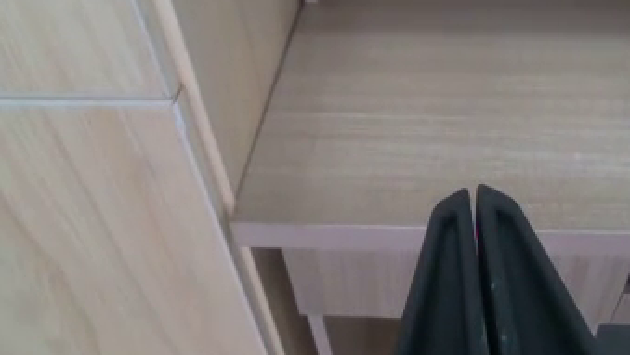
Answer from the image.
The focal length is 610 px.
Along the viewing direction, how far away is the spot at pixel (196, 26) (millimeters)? 396 millimeters
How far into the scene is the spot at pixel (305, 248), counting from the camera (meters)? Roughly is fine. 0.45 meters
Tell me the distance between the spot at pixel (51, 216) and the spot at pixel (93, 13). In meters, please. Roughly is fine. 0.18 meters
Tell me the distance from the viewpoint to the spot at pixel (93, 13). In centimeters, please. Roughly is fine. 35 centimeters
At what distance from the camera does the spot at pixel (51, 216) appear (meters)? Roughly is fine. 0.47 meters
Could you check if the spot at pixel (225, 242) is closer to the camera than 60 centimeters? yep
